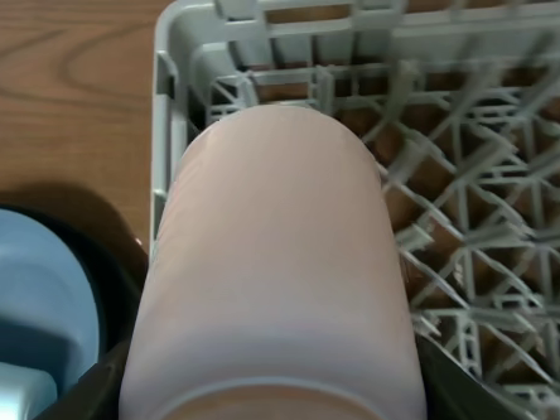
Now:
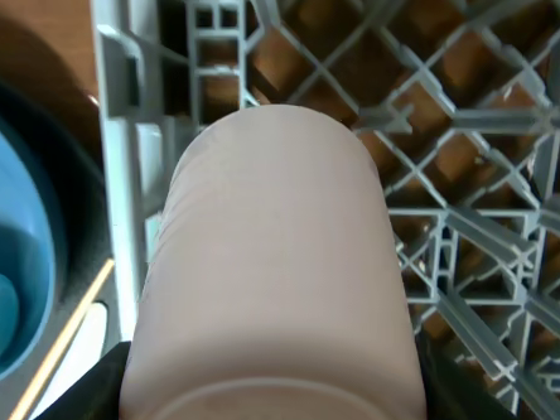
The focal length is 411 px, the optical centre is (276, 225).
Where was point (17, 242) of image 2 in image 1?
[66, 349]
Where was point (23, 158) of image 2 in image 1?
[87, 276]
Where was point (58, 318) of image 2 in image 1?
hidden
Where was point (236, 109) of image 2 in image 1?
hidden
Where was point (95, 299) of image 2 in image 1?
hidden
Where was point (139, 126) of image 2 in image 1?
hidden
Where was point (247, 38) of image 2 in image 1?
hidden
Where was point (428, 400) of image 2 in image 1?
on the gripper
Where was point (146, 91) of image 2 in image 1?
hidden
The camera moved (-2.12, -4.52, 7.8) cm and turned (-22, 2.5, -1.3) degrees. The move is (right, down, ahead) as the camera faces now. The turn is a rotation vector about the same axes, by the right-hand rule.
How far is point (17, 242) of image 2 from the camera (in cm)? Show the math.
In image 1: (66, 349)
Lens distortion: small
Without the rotation = (66, 349) rotated by (22, -2.5, 1.3) degrees = (50, 184)
Shift in y = 184 - 242 = -58 px
Pixels from centre = 184 - 225 = -41 px
Depth = (focal length * move down - pixels from centre * move ahead) / shift = (411 * (-4.52) - (-41) * 7.8) / (-58) = (-1857.72 - (-319.8)) / (-58) = -1537.92 / (-58) = 26.5 cm
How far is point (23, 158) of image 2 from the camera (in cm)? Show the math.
In image 1: (87, 276)
Lens distortion: small
Without the rotation = (87, 276) rotated by (22, -2.5, 1.3) degrees = (59, 110)
Shift in y = 110 - 158 = -48 px
Pixels from centre = 110 - 225 = -115 px
Depth = (focal length * move down - pixels from centre * move ahead) / shift = (411 * (-4.52) - (-115) * 7.8) / (-48) = (-1857.72 - (-897)) / (-48) = -960.72 / (-48) = 20.0 cm
